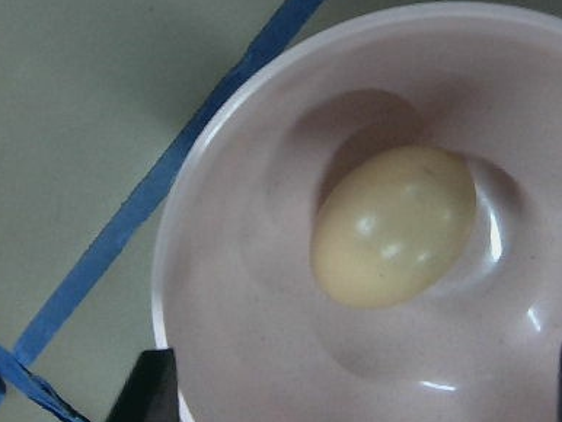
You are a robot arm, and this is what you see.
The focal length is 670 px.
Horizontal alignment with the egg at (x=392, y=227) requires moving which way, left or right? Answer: right
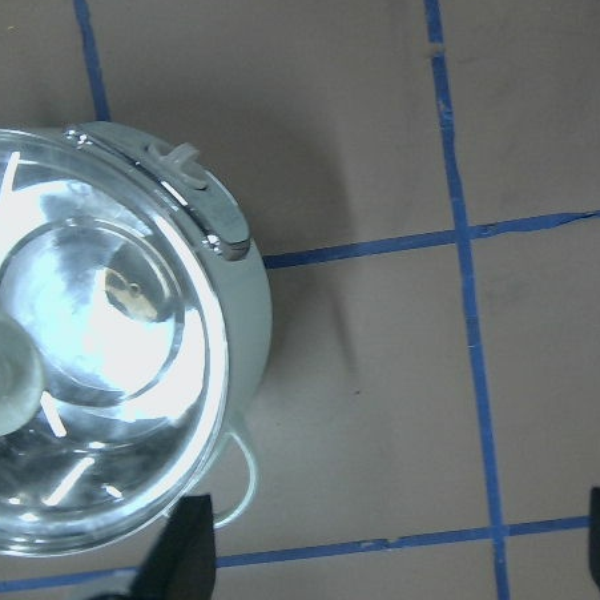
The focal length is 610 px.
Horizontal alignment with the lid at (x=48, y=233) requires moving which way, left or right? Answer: left
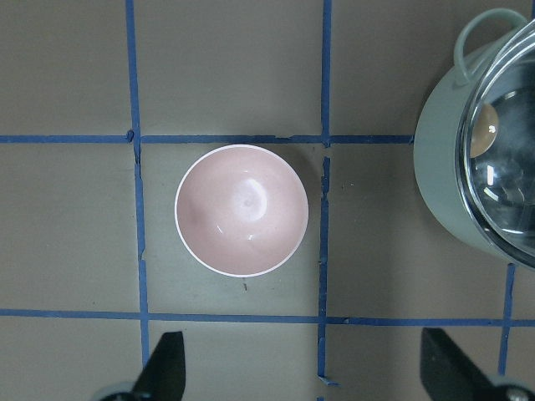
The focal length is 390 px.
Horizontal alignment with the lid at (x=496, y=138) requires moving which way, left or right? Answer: right
